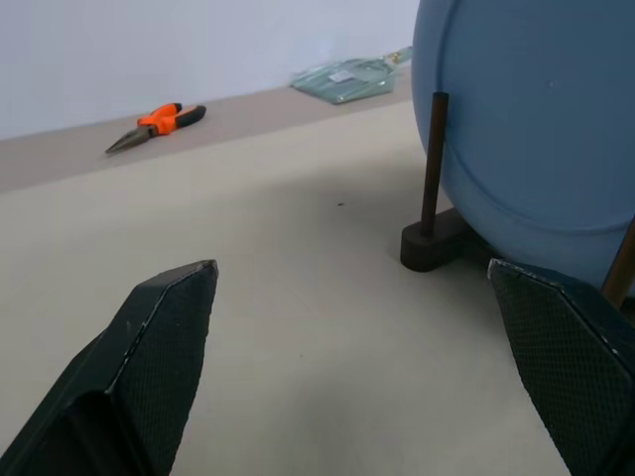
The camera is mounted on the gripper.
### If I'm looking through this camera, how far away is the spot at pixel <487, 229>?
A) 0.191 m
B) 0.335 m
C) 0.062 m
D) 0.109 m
A)

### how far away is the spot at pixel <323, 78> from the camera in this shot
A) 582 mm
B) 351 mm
A)

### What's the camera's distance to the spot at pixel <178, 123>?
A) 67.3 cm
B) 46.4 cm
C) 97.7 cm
B)

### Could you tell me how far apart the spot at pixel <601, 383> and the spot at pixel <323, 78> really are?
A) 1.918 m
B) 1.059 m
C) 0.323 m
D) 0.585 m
D)

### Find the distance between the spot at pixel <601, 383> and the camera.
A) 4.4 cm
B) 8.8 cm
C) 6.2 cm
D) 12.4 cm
C)

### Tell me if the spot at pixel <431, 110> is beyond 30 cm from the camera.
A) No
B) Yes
A)

